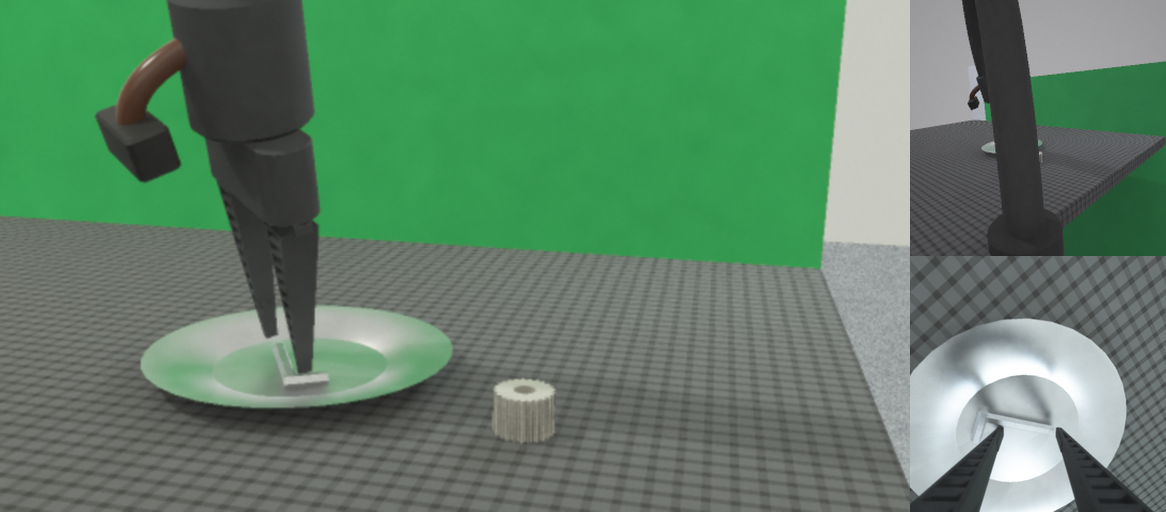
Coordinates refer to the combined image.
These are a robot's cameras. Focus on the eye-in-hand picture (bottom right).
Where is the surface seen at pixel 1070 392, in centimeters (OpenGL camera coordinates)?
(2.7, -0.7, -15.5)

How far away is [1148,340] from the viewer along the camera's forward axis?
16.4 cm

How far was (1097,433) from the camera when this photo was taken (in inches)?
6.69

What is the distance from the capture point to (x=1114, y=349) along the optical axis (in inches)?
6.22

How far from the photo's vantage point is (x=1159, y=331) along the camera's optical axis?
163mm

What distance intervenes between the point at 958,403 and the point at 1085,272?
13.1 cm

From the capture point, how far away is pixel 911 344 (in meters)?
0.12

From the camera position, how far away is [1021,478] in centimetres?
17.4

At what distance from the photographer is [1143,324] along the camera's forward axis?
0.16 m

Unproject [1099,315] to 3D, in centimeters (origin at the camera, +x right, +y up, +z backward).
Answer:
(4.7, 5.3, -14.5)

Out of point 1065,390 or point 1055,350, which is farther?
point 1065,390

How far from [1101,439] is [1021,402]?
0.274 ft

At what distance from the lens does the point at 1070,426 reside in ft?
0.55

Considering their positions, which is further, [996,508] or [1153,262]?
[996,508]

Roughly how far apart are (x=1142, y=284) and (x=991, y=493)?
0.21 meters

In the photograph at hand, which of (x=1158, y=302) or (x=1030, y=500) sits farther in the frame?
(x=1030, y=500)

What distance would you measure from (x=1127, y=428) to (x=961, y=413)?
0.523ft

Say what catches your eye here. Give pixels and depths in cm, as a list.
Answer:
- plate (1015,387): 14.2 cm
- hex key (1005,421): 14.2 cm
